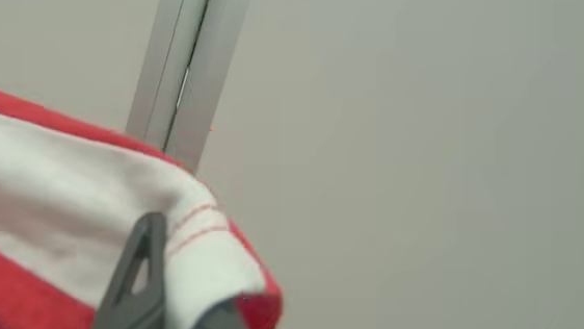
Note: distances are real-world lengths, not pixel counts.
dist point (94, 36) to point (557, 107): 15 in.
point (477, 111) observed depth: 18 in.
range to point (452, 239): 18 in.
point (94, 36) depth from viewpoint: 17 in.
